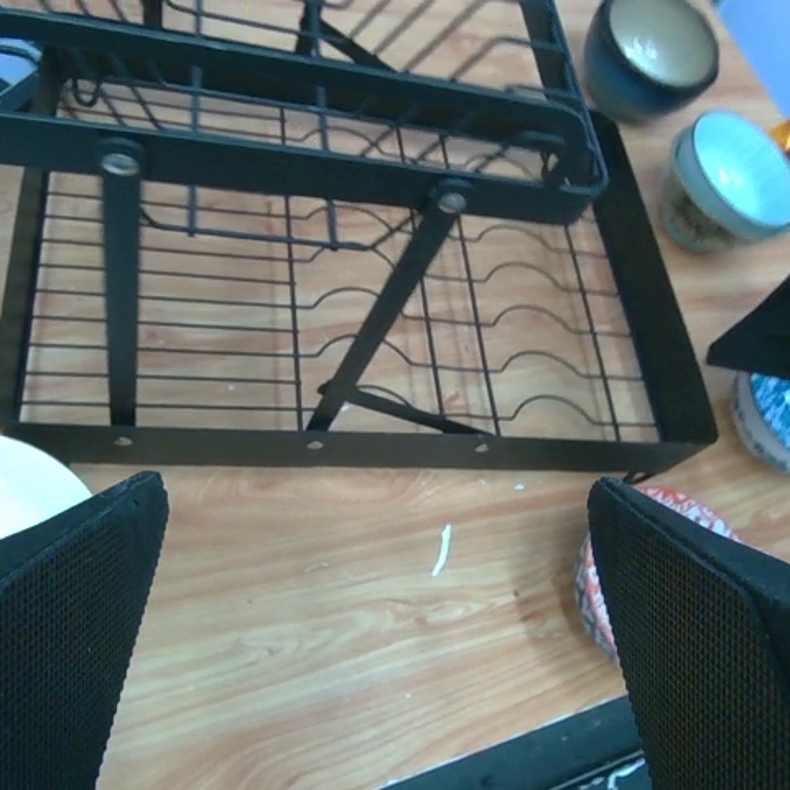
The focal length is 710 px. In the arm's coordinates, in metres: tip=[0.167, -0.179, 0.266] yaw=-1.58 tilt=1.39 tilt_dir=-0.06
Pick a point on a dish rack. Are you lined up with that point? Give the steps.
Dish rack: pixel (331, 283)
Going straight down, the gripper lands at: (227, 669)
Offset right in the image: about 0.038 m
Offset up in the image: about 0.252 m
Image right, in the arm's axes = (cos(yaw), sin(yaw)) = (cos(-1.58), sin(-1.58)) = (-0.009, -1.000)
Image up, in the arm's axes = (-sin(yaw), cos(yaw)) = (1.000, -0.009)
Move = offset right * image right + offset up * image up = 0.038 * (-0.009, -1.000) + 0.252 * (1.000, -0.009) = (0.252, -0.040) m
Goal = tip + move = (0.167, -0.179) + (0.252, -0.040) = (0.419, -0.219) m
Length of the move = sqrt(0.252^2 + (-0.040)^2) = 0.255 m
Lined up (within 0.02 m)? 0.255 >= 0.02, so no
